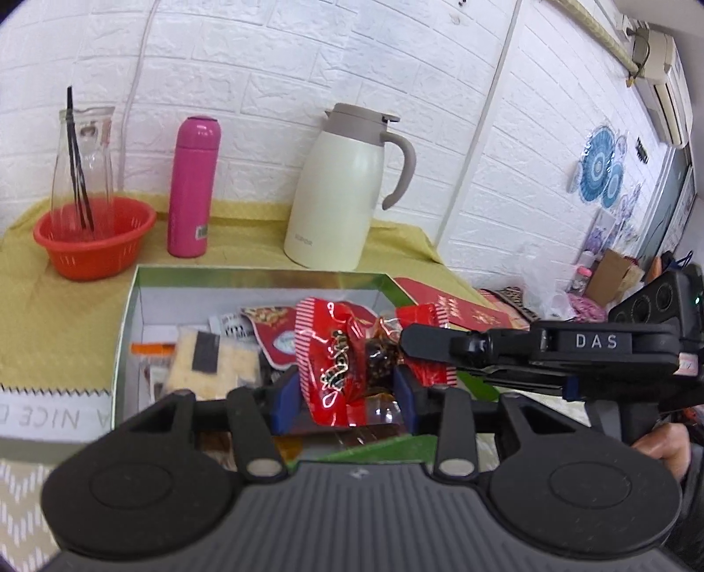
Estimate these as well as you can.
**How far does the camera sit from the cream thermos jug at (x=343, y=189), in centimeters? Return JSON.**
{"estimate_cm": 45.9}

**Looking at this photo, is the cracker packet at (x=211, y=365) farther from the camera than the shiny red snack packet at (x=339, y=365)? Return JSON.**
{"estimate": true}

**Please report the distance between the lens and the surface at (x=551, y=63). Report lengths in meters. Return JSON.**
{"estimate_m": 0.600}

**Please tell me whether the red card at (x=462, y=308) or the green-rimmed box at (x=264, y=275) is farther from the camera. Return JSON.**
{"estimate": "red card"}

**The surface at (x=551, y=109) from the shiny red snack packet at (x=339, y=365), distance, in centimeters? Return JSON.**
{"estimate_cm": 92.8}

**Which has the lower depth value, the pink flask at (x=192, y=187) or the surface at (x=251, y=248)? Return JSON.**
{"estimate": "pink flask at (x=192, y=187)"}

